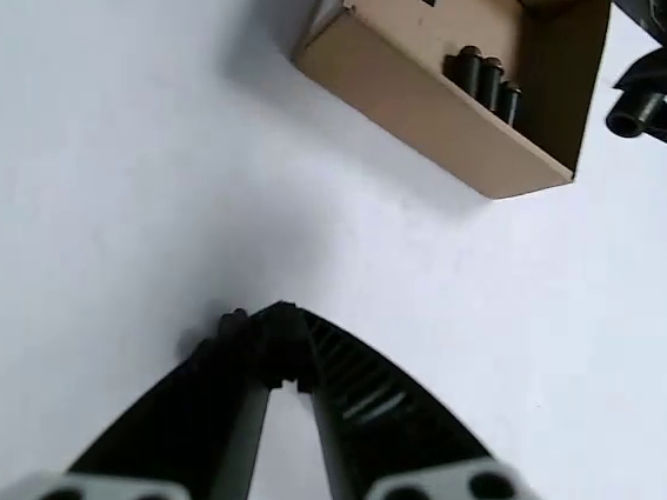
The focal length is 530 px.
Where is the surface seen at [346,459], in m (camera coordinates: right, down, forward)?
(0.002, 0.033, 0.086)

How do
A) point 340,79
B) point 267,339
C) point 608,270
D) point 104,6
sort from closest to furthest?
point 267,339, point 104,6, point 340,79, point 608,270

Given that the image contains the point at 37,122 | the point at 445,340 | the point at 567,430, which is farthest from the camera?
the point at 567,430

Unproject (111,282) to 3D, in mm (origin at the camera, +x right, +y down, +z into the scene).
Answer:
(-106, 16, 252)

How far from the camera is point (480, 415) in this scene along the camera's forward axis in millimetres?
356

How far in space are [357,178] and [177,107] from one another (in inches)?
4.59

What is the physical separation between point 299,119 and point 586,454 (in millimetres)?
322

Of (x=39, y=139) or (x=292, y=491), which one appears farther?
(x=292, y=491)

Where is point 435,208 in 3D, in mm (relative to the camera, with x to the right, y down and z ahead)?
(71, -28, 367)

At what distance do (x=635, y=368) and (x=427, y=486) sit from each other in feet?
1.48

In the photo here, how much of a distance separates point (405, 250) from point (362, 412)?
0.26 metres

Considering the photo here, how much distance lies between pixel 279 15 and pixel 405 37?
3.86 inches

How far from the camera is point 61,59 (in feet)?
0.84

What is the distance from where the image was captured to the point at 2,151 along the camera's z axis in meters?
0.24

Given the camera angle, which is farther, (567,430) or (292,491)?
(567,430)

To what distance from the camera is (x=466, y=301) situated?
36.7cm

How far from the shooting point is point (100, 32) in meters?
0.27

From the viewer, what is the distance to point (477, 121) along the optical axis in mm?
311

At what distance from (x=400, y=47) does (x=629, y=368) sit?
1.107 ft

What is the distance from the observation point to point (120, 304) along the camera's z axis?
0.25 m

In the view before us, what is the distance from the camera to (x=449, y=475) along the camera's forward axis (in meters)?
0.08

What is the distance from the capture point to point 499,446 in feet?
1.18
